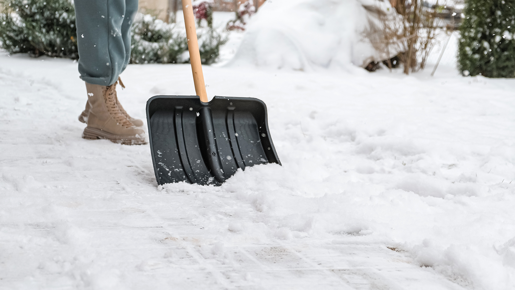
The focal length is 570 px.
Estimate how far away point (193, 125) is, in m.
2.014
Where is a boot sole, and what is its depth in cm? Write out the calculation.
Location: (112, 137)
Edges: (82, 132), (146, 142)
Apparent size = sqrt((146 - 82)^2 + (142 - 132)^2) = 65 px
True size: about 26.7 cm
Distance from the camera = focal length * true size / apparent size = 570 * 26.7 / 65 = 234.1 cm
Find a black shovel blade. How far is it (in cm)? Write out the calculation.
Location: (206, 138)
Edges: (150, 138), (270, 137)
Apparent size = sqrt((270 - 150)^2 + (138 - 137)^2) = 120 px
True size: about 41.9 cm
Distance from the camera = focal length * true size / apparent size = 570 * 41.9 / 120 = 199.0 cm
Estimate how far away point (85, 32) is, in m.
2.164
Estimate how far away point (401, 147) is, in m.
2.296
